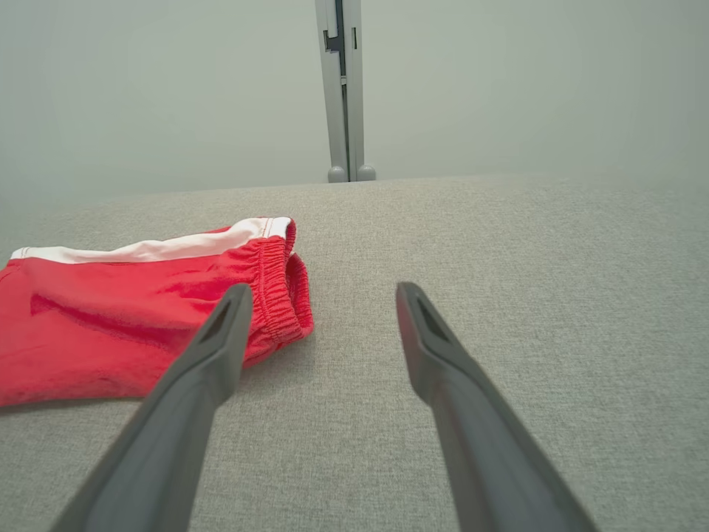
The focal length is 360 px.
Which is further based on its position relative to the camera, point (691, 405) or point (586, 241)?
point (586, 241)

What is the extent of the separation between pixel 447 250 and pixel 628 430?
173 millimetres

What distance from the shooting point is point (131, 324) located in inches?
8.73

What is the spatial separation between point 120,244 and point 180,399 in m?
0.372

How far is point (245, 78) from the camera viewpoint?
71.4 cm

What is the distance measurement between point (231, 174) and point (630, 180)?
73.3cm

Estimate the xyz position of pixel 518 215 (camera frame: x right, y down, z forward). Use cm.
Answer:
(16.0, -5.0, 37.8)

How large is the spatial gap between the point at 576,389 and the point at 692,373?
0.073m

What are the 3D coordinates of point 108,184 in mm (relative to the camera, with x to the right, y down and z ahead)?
(-626, -210, 854)

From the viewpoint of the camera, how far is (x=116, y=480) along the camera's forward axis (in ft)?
0.167

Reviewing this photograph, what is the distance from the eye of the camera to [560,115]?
74.9 centimetres

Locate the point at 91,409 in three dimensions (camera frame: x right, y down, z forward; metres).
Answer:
(-0.172, 0.095, 0.218)

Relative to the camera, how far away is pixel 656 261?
31.8cm

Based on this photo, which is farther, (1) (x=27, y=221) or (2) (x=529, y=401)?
(1) (x=27, y=221)

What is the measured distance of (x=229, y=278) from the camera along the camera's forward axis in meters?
0.235

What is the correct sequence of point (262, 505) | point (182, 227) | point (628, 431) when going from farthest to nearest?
1. point (182, 227)
2. point (628, 431)
3. point (262, 505)

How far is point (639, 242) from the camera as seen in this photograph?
13.32 inches

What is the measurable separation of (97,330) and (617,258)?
0.407 m

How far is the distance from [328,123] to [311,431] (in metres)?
0.690

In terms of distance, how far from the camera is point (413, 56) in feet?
2.261

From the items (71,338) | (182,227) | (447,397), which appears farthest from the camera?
(182,227)

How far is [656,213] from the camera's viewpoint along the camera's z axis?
0.377 meters

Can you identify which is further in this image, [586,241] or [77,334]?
[586,241]
